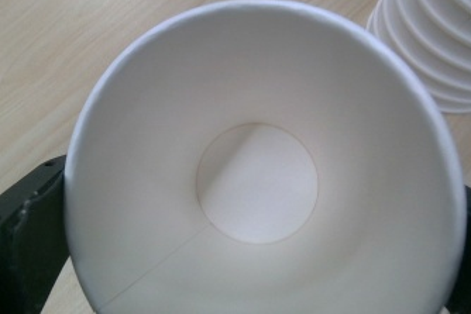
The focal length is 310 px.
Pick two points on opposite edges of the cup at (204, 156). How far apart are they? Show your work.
Actual size ≈ 7.7 cm
Endpoints: (68, 156), (456, 156)
Size in the image = 456 - 68 = 388 px
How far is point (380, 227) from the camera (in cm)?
6.7
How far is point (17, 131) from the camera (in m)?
0.190
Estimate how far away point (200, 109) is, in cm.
8.8
